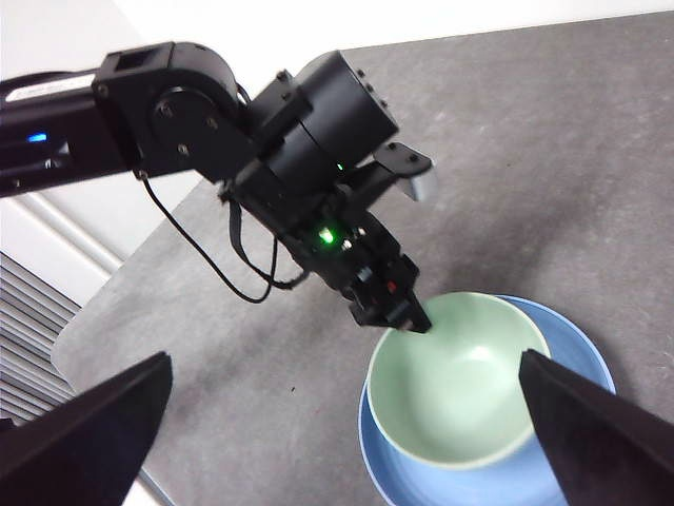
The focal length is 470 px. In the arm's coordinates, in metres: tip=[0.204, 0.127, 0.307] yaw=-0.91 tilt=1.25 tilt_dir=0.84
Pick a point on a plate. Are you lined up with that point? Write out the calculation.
Plate: at (578, 352)
Going straight down, the gripper lands: below the picture
Gap right in the picture ≈ 0.066 m
Gap up in the picture ≈ 0.148 m
Picture right, in the arm's axes = (cos(yaw), sin(yaw)) = (cos(-0.91), sin(-0.91)) = (0.614, -0.790)
Picture up, in the arm's axes = (-sin(yaw), cos(yaw)) = (0.790, 0.614)
Move = gap right × picture right + gap up × picture up = 0.066 × (0.614, -0.790) + 0.148 × (0.790, 0.614) = (0.157, 0.039) m
Goal = tip + move = (0.204, 0.127) + (0.157, 0.039) = (0.361, 0.166) m
Length of the move = √(0.157² + 0.039²) = 0.162 m
Lined up (within 0.02 m)? 0.162 ≥ 0.02, so no
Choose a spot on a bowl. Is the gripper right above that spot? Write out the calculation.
Bowl: at (458, 391)
Going straight down, the gripper lands: below the picture
Gap right in the picture ≈ -0.031 m
Gap up in the picture ≈ 0.139 m
Picture right, in the arm's axes = (cos(yaw), sin(yaw)) = (cos(-0.91), sin(-0.91)) = (0.614, -0.790)
Picture up, in the arm's axes = (-sin(yaw), cos(yaw)) = (0.790, 0.614)
Move = gap right × picture right + gap up × picture up = -0.031 × (0.614, -0.790) + 0.139 × (0.790, 0.614) = (0.091, 0.110) m
Goal = tip + move = (0.204, 0.127) + (0.091, 0.110) = (0.295, 0.237) m
Length of the move = √(0.091² + 0.110²) = 0.143 m
Lined up (within 0.02 m)? 0.143 ≥ 0.02, so no
